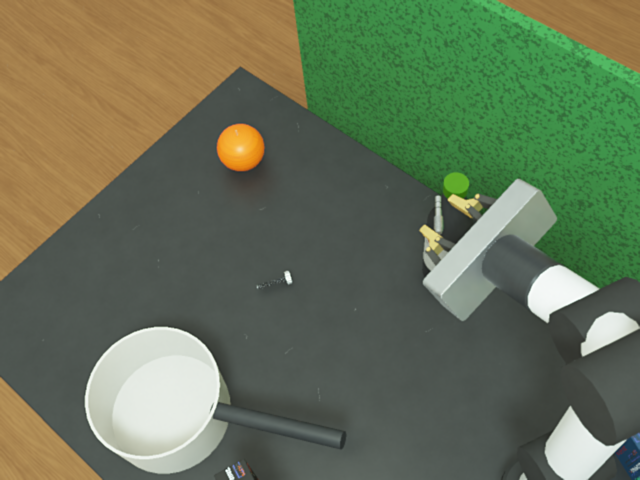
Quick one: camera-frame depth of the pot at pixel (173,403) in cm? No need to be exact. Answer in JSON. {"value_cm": 104}
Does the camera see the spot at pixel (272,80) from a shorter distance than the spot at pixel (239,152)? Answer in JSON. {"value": false}
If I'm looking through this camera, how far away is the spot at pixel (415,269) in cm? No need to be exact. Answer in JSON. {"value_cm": 111}
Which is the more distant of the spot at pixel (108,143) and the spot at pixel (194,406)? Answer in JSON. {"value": "spot at pixel (108,143)"}
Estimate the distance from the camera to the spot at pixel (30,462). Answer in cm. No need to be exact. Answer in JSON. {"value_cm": 185}
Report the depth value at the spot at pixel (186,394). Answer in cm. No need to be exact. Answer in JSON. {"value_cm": 104}
